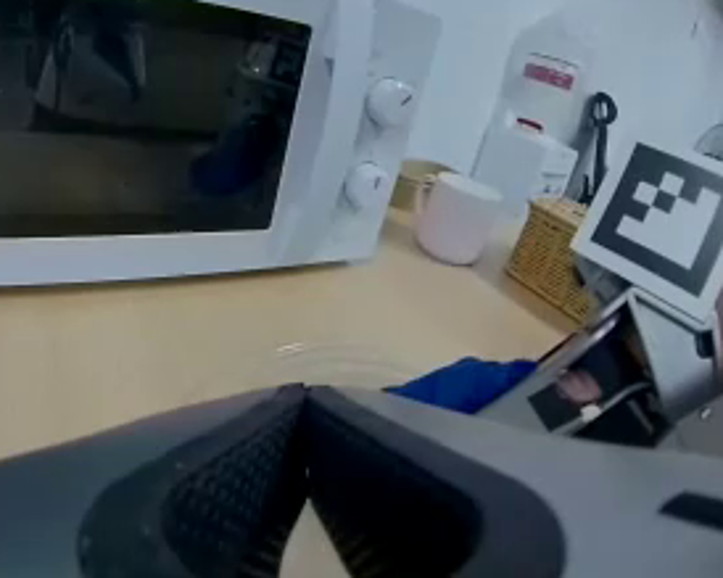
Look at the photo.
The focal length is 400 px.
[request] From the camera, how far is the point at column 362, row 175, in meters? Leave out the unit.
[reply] 0.327
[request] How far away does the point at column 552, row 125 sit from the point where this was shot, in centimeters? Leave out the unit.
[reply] 137.5
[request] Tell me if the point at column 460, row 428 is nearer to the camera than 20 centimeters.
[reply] yes
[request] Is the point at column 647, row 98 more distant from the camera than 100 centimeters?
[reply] yes
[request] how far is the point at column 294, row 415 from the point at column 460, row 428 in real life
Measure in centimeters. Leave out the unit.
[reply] 4.1
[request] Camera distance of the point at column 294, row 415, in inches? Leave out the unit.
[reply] 4.1
